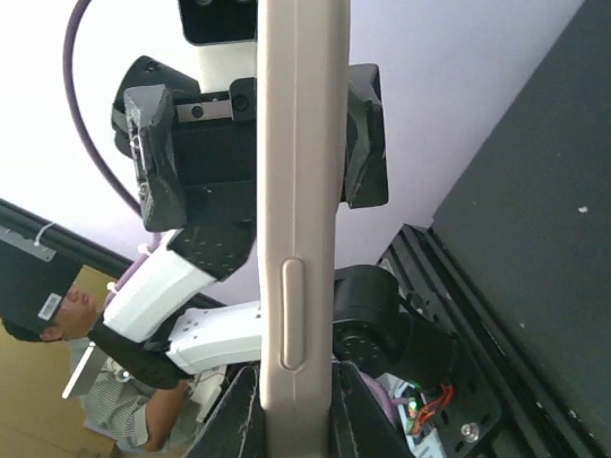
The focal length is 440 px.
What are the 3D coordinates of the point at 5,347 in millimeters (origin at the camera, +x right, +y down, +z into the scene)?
(-2133, 844, 3006)

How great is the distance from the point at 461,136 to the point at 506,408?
1.436ft

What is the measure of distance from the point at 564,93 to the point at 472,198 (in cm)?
15.4

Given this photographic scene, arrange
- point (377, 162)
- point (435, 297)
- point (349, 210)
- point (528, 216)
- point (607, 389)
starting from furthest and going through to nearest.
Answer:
point (349, 210), point (435, 297), point (528, 216), point (607, 389), point (377, 162)

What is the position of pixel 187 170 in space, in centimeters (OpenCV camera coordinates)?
(-6.0, -3.0, 22.1)

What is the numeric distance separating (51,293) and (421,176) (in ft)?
2.377

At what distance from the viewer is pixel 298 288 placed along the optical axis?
0.067 m

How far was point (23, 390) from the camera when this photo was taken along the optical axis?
9.508 ft

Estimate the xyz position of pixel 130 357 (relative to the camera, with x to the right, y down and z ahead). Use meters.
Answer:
(-0.194, 0.144, 0.481)

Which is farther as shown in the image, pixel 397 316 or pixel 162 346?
pixel 162 346

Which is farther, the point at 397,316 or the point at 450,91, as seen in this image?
the point at 450,91

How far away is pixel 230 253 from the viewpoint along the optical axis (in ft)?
1.140

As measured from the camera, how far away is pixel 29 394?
2.901 metres

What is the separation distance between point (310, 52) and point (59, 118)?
2.273ft

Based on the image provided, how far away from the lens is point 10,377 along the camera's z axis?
2913 millimetres

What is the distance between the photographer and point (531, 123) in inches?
21.12

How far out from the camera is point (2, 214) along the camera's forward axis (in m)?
0.687

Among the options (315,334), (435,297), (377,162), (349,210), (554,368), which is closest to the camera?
(315,334)

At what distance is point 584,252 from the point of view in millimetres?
371

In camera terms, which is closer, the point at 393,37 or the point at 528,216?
the point at 528,216

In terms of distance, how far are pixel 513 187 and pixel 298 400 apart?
50.1 cm

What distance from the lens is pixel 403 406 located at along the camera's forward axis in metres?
0.495
